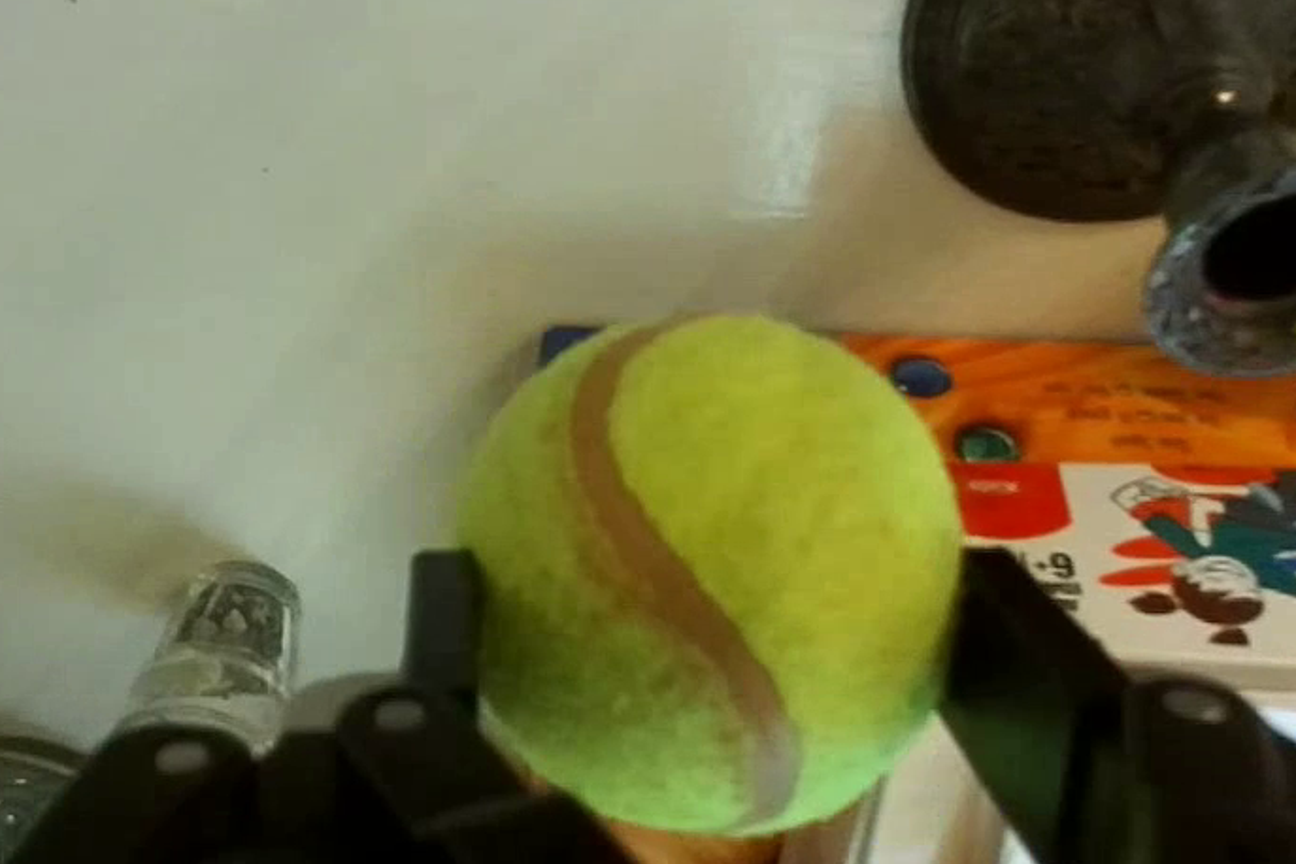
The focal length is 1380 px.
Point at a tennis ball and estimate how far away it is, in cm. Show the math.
Pixel: (712, 510)
Edges: (683, 321), (749, 832)
Span in pixels = sqrt((749 - 683)^2 + (832 - 321)^2) = 515 px
Physical span: about 5.8 cm
Depth = focal length * physical span / span in pixels = 1380 * 5.8 / 515 = 15.5 cm
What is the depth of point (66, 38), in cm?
30.1
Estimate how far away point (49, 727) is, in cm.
48.5
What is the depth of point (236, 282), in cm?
34.2
